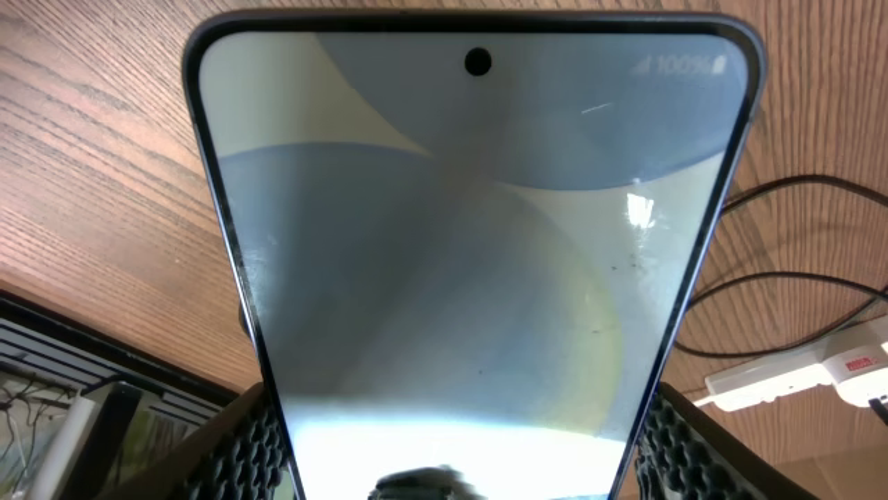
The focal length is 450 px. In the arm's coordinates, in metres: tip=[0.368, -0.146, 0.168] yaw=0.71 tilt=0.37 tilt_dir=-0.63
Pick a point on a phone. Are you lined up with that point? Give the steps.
Phone: at (469, 164)
Spot straight below the gripper: (441, 410)
Gap right in the picture ≈ 0.005 m
Gap up in the picture ≈ 0.055 m
Picture right, in the arm's axes = (cos(yaw), sin(yaw)) = (cos(0.71), sin(0.71)) = (0.758, 0.652)
Picture up, in the arm's axes = (-sin(yaw), cos(yaw)) = (-0.652, 0.758)
Move = gap right × picture right + gap up × picture up = 0.005 × (0.758, 0.652) + 0.055 × (-0.652, 0.758) = (-0.032, 0.045) m
Goal = tip + move = (0.368, -0.146) + (-0.032, 0.045) = (0.336, -0.101) m
Length of the move = √((-0.032)² + 0.045²) = 0.055 m
Lined up (within 0.02 m)? 0.055 ≥ 0.02, so no
